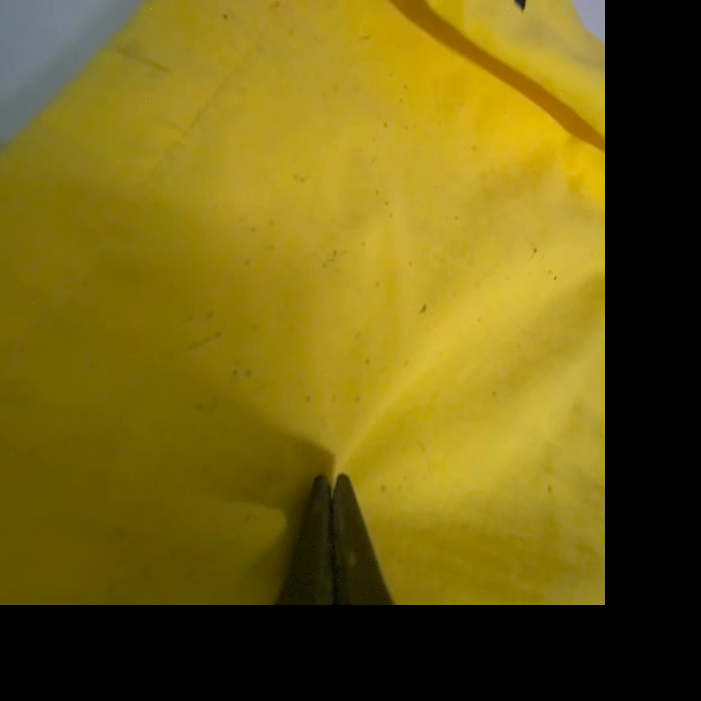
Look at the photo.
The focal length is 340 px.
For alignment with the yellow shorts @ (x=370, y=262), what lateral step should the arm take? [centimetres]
Right by 1.4 cm.
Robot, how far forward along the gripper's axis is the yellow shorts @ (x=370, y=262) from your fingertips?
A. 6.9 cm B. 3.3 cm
B
